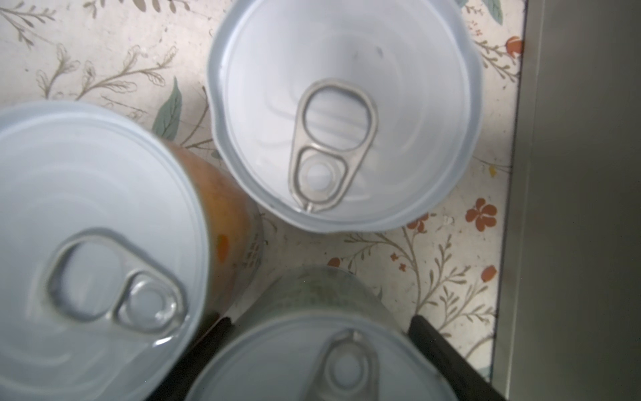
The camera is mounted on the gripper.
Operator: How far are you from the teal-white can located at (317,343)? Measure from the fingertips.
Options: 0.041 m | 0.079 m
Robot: 0.041 m
